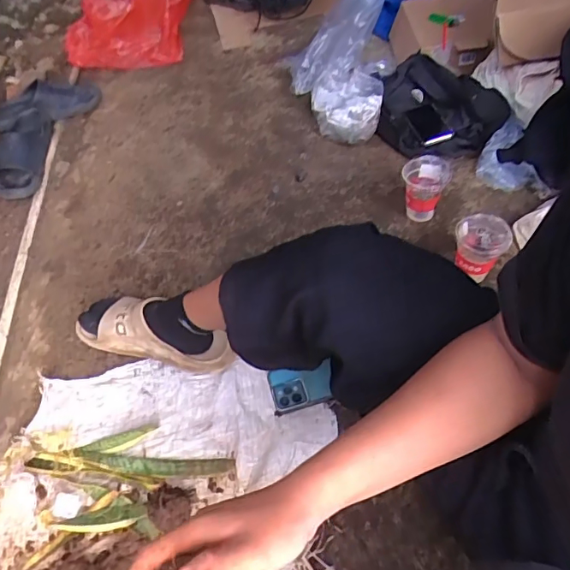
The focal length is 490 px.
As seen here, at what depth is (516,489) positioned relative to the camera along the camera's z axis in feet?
1.419

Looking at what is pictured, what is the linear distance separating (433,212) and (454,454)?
0.709 metres

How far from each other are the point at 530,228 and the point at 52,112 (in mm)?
1193

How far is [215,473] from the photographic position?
2.456 feet

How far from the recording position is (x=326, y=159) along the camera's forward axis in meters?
1.221

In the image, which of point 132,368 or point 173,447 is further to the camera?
point 132,368

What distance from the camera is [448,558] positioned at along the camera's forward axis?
67.1 centimetres

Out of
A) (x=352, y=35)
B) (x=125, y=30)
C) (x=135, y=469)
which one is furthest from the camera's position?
(x=125, y=30)

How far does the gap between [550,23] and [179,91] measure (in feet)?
3.260

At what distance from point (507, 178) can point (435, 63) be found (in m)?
0.429

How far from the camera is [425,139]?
118.5cm

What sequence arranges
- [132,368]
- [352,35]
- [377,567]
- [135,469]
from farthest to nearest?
1. [352,35]
2. [132,368]
3. [135,469]
4. [377,567]

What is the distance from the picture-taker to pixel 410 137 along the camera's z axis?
3.937 feet

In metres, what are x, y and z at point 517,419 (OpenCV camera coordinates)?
(0.197, 0.115, 0.417)

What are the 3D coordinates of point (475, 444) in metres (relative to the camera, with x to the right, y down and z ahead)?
(0.163, 0.136, 0.420)

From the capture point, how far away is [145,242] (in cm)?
107.3

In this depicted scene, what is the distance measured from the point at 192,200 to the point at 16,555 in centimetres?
75.3

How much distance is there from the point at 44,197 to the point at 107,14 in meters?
0.848

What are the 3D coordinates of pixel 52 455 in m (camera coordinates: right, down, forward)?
(-0.374, 0.275, 0.791)

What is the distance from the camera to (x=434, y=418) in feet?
1.332

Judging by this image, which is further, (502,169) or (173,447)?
(502,169)

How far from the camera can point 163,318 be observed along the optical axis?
0.833 meters

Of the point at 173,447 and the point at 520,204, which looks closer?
the point at 173,447
